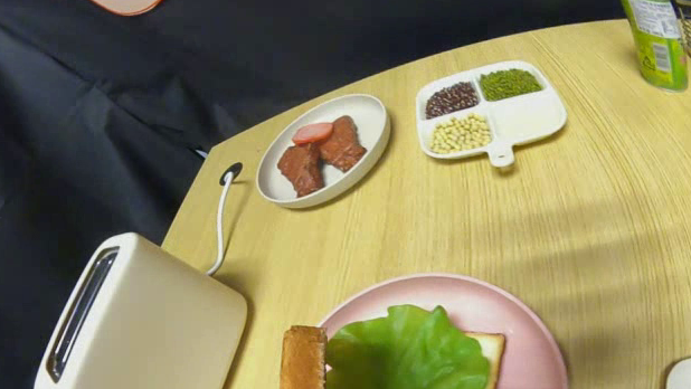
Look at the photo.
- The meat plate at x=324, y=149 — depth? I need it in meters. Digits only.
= 0.486
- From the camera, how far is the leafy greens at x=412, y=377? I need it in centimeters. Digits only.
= 20.0
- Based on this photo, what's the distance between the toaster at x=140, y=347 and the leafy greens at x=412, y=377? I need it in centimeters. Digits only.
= 22.1
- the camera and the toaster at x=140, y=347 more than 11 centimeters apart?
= yes
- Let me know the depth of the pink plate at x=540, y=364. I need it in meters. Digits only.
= 0.172
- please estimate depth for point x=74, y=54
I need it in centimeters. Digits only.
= 77.7
